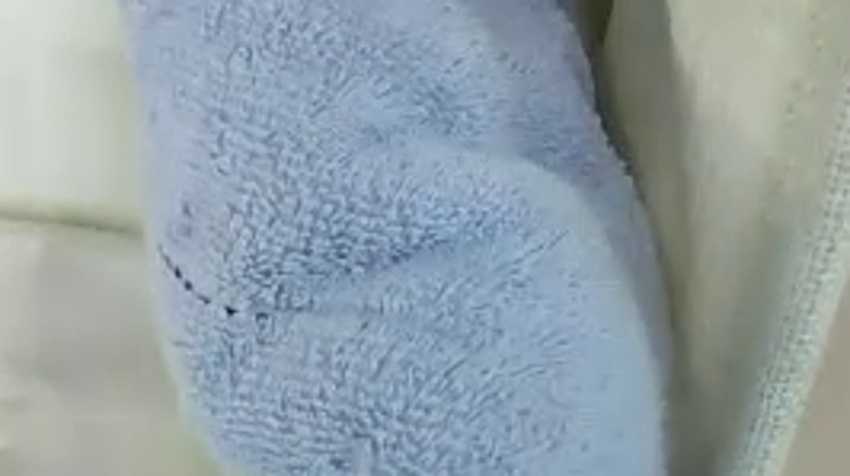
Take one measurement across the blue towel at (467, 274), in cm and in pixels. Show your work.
True size ~ 6.4 cm
Edge pixels: (168, 334), (648, 238)
Size in pixels = sqrt((648 - 168)**2 + (334 - 238)**2) = 490 px
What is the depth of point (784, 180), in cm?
13.5
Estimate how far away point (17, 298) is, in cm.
26.2
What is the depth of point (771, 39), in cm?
13.3
